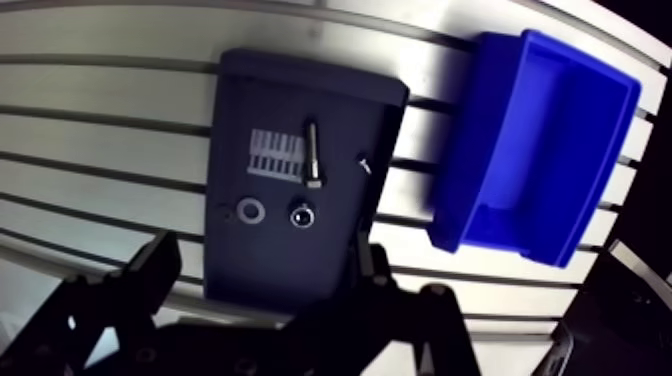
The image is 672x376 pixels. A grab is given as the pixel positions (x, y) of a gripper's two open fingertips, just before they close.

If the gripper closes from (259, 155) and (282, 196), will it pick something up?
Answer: No

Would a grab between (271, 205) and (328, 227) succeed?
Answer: Yes

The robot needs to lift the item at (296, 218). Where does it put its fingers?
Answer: [[277, 208], [329, 213]]

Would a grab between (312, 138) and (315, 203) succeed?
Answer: No

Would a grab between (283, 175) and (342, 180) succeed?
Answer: Yes

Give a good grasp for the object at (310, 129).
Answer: [[274, 155], [351, 157]]

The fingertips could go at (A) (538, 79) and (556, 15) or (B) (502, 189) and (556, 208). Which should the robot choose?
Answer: A

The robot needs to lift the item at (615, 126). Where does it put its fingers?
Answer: [[560, 92], [577, 21]]

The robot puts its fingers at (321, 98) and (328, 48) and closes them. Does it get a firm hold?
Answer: Yes

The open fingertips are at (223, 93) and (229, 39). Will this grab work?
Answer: No

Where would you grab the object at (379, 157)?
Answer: [[192, 190], [240, 170]]

